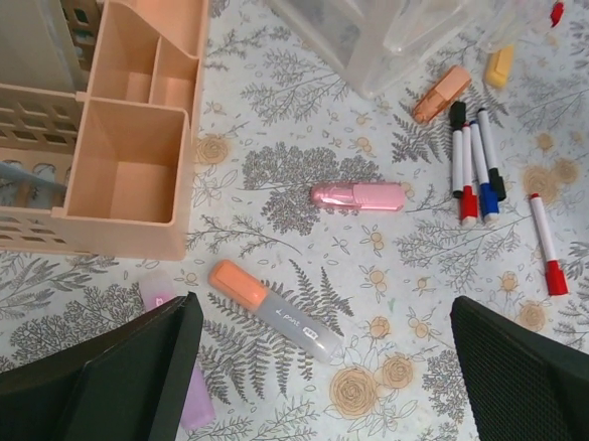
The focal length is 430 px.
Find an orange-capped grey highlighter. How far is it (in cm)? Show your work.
Pixel: (274, 310)
Edge pixels: (214, 268), (334, 352)
Size in pixels = sqrt((334 - 214)^2 + (352 - 268)^2) = 146 px
Real size ≈ 11.5 cm
Distance = focal length * real size / size in pixels = 430 * 11.5 / 146 = 33.9 cm
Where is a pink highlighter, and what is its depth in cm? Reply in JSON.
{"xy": [359, 196], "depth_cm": 38.6}
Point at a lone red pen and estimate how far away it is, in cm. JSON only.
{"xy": [546, 242], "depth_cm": 42.5}
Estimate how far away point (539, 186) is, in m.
0.453
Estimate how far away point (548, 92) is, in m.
0.495
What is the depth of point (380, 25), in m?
0.352
